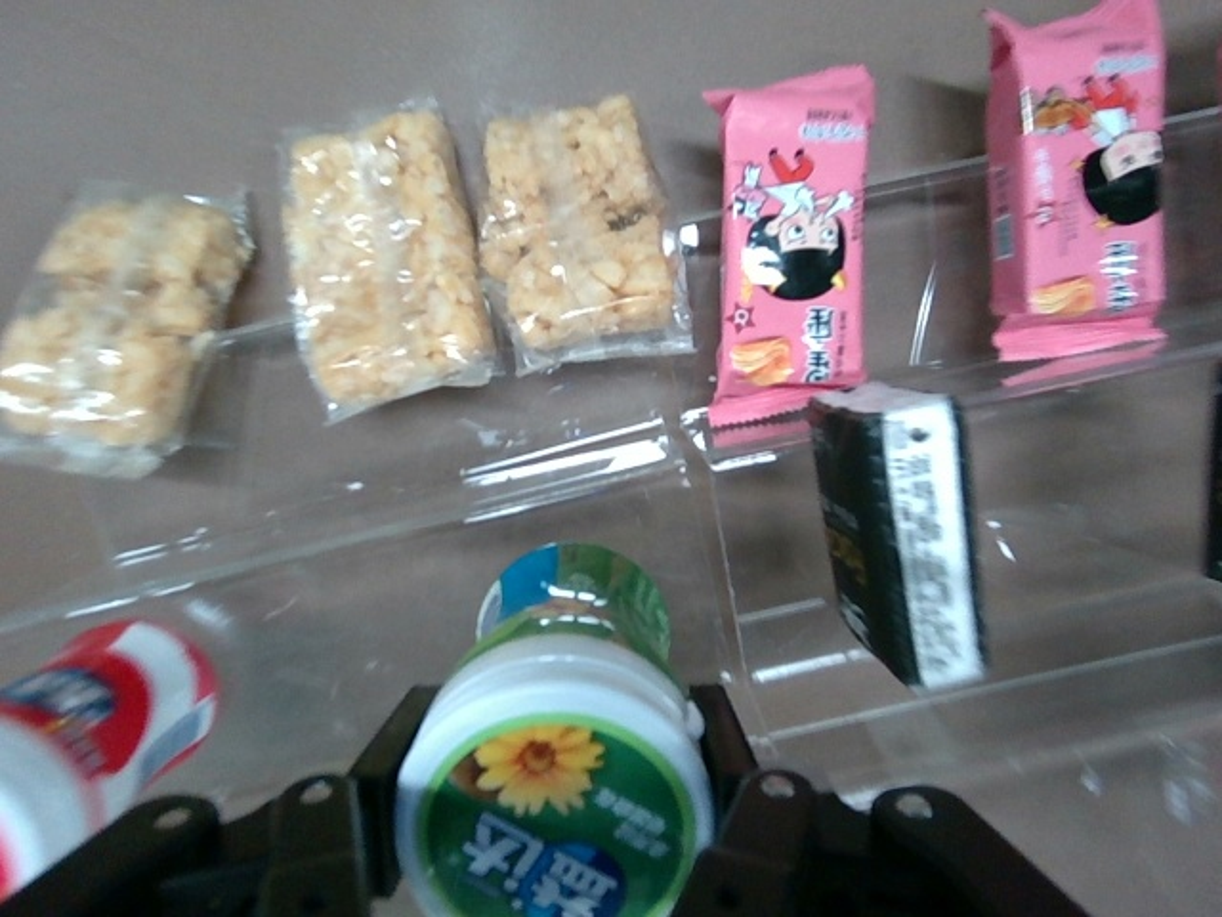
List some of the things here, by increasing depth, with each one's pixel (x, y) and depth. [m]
- black small box: [890, 461], 0.180 m
- red white plastic bottle: [121, 705], 0.196 m
- pink snack packet: [795, 151], 0.243 m
- pink snack packet: [1074, 125], 0.244 m
- wrapped puffed rice snack: [104, 350], 0.257 m
- wrapped puffed rice snack: [581, 262], 0.260 m
- wrapped puffed rice snack: [388, 300], 0.268 m
- clear plastic tray: [327, 574], 0.321 m

